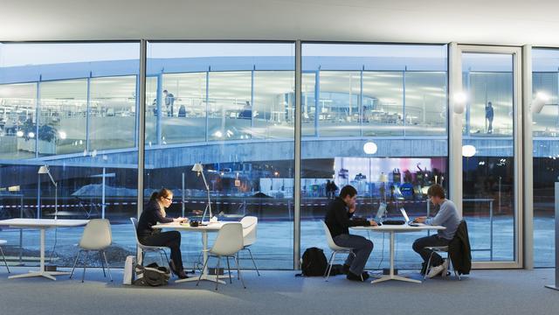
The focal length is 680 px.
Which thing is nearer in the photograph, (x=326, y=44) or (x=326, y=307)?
(x=326, y=307)

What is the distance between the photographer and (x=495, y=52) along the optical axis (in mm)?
9117

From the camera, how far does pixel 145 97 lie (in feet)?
29.7

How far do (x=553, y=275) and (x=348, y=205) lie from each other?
2813 mm

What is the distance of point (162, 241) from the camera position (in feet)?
25.4

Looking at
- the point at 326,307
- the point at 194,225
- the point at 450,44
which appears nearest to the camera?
the point at 326,307

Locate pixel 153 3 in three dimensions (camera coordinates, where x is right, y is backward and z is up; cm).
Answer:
(-132, -712, 161)

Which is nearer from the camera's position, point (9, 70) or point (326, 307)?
point (326, 307)

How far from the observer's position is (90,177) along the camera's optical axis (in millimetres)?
9031

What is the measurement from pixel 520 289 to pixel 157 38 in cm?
536

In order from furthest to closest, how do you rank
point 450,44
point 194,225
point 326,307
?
point 450,44, point 194,225, point 326,307

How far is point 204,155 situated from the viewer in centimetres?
908

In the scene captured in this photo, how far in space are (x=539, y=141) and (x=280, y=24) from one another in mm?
3911

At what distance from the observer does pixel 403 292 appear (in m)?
7.11

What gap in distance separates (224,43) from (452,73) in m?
3.05

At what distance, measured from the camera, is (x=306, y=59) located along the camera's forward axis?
29.6 ft

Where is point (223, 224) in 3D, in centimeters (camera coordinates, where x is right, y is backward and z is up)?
(-64, -773, -76)

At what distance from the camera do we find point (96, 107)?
9.11 m

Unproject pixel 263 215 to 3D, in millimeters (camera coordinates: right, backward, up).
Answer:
(-213, -8961, -764)

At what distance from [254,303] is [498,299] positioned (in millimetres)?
2404

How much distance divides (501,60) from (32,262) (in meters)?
6.80

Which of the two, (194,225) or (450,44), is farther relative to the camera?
(450,44)

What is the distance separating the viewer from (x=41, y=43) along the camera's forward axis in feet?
29.9
